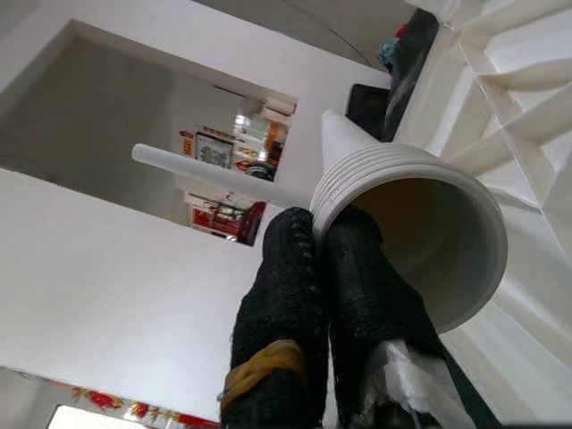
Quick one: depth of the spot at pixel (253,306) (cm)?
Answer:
6.3
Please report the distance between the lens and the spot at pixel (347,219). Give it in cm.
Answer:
8.2
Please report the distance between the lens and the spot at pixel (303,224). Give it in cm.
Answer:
8.1
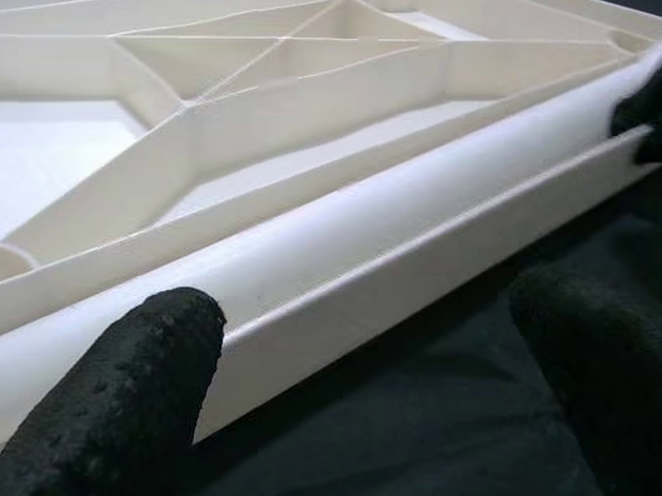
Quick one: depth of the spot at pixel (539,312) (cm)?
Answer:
9.3
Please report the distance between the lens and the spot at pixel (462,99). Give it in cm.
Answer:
27.5
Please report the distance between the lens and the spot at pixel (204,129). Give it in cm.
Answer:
20.9
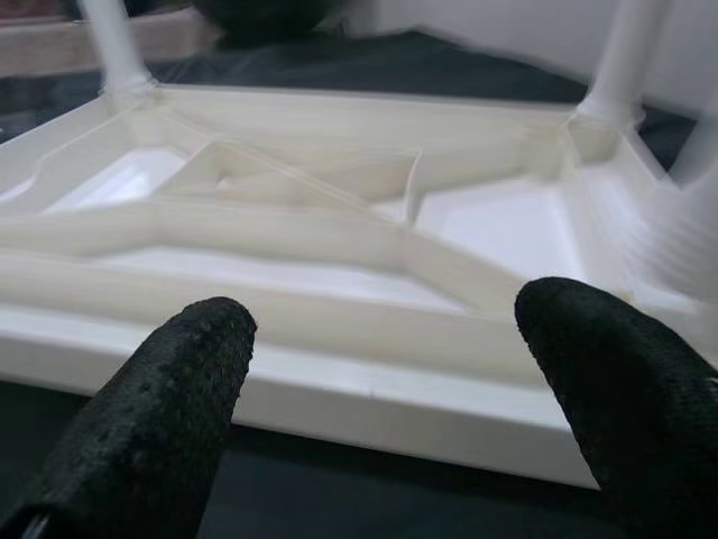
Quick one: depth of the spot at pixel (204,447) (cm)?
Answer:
7.0
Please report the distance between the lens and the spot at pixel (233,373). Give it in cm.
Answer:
8.7
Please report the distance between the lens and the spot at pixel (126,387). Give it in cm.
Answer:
6.4
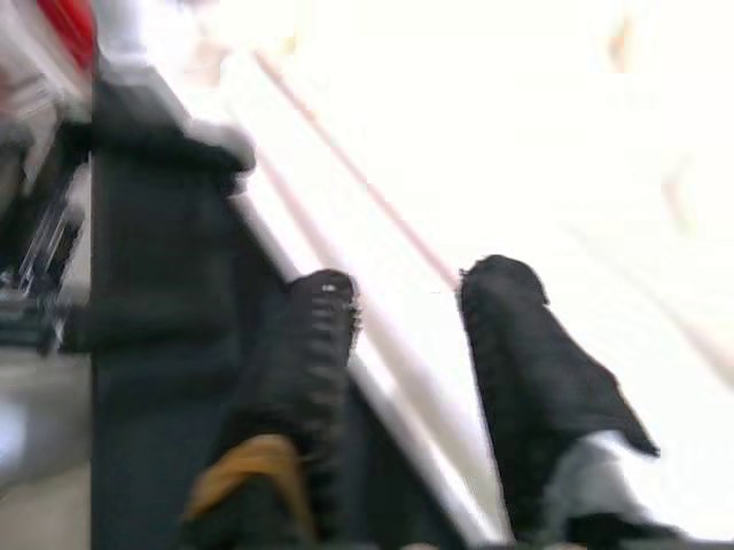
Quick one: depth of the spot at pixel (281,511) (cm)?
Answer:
6.0
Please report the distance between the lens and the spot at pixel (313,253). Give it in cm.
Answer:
18.5
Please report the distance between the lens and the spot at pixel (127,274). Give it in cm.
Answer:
19.8
